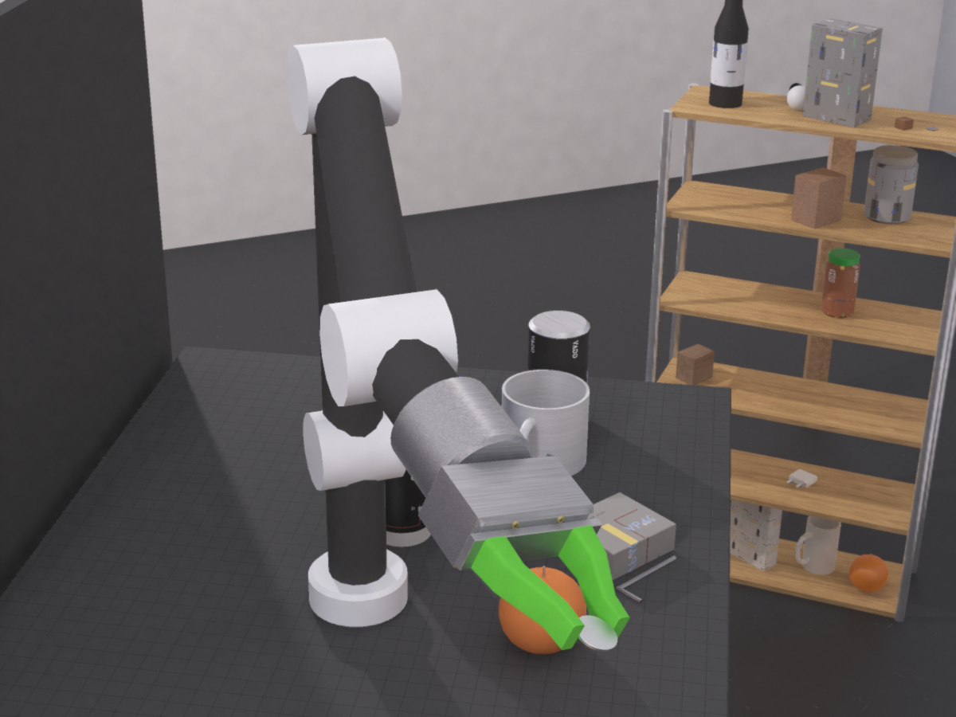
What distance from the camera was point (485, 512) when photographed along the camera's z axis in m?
0.886

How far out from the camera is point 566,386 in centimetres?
166.0

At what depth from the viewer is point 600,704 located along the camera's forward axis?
4.235 feet

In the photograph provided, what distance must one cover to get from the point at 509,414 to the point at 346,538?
0.303 m

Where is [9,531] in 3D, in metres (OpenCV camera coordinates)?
(-0.445, 0.165, 1.483)

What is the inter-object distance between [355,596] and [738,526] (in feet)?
6.258

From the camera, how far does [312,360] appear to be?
186.5cm

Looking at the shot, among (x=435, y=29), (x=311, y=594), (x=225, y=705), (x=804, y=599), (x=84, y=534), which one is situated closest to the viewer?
(x=225, y=705)

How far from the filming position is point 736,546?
10.446 feet

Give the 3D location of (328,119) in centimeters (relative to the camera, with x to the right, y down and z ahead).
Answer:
(-11.0, -17.6, 115.2)

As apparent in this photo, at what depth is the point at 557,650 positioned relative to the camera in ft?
4.372

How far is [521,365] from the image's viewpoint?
4.004 meters

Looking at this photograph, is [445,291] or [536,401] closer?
[536,401]

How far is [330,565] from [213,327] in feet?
9.428

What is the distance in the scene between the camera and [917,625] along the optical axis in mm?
3004

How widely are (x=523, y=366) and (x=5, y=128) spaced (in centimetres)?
265.3

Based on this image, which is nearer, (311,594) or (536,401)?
(311,594)
